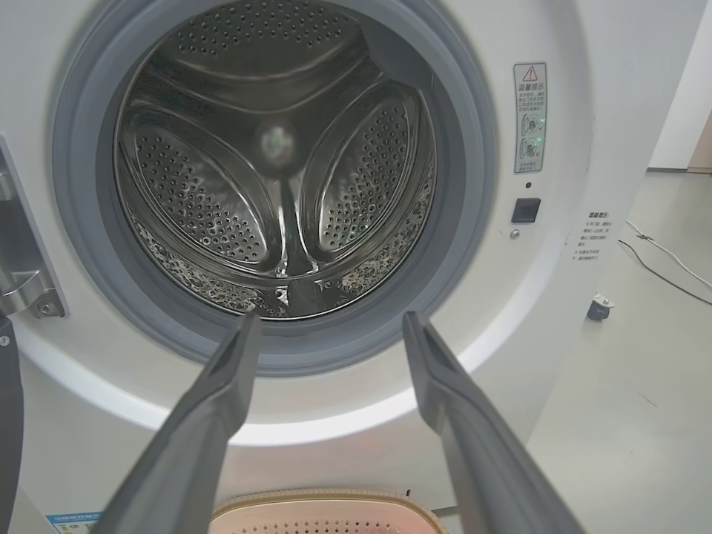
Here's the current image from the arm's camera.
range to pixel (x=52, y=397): 273 mm.
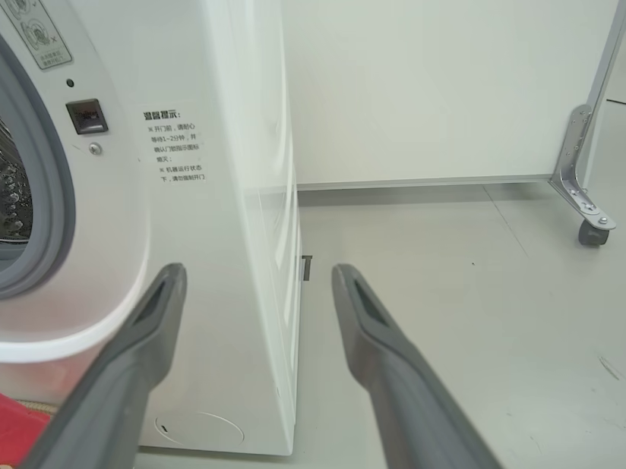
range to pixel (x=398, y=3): 747 mm.
